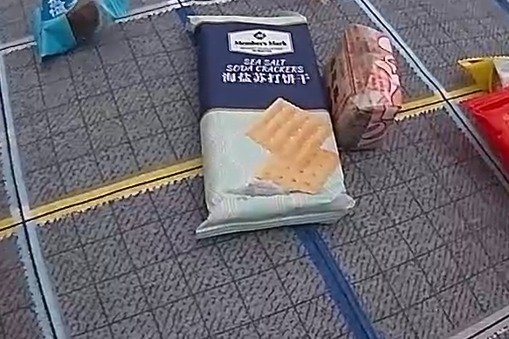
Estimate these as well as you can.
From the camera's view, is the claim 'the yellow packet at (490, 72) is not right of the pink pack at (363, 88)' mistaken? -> Yes.
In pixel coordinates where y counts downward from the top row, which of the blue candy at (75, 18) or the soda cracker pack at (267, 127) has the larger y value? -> The soda cracker pack.
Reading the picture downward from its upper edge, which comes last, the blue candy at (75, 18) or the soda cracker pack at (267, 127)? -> The soda cracker pack.
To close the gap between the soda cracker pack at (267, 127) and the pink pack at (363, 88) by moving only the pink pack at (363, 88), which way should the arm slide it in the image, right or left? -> Left.
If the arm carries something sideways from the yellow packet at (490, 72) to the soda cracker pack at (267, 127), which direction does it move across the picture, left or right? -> Left.
